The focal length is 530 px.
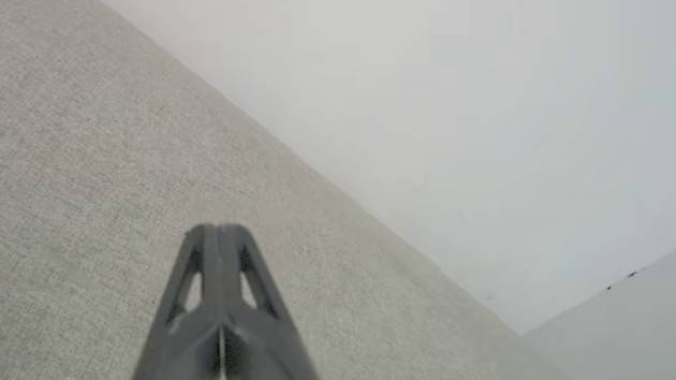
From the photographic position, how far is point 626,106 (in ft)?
2.28

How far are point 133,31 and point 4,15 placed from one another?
128mm

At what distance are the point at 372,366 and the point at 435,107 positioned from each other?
0.40 m

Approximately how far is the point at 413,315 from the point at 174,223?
216mm

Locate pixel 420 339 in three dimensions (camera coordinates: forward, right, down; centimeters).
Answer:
(40.1, 5.5, 10.4)

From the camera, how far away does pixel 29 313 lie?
18.5cm

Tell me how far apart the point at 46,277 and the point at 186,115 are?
18.9cm

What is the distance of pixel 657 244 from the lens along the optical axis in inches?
33.23

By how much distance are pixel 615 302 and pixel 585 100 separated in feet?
1.26

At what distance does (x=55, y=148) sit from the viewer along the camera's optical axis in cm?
24.5

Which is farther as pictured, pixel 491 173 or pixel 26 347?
pixel 491 173

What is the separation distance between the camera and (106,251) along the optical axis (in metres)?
0.23

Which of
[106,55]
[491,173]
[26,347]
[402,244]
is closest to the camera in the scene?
[26,347]

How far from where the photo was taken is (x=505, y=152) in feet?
2.36

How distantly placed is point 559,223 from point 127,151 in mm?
663

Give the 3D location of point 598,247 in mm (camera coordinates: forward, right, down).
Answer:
(837, 355, 77)

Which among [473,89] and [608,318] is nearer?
[473,89]

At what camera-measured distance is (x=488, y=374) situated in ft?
1.49

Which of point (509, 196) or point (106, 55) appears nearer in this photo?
point (106, 55)

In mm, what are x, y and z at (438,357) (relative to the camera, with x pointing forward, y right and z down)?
(404, 67, 117)

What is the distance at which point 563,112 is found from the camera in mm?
689

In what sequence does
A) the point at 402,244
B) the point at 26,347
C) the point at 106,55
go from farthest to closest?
1. the point at 402,244
2. the point at 106,55
3. the point at 26,347

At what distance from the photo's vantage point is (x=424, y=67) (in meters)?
0.63
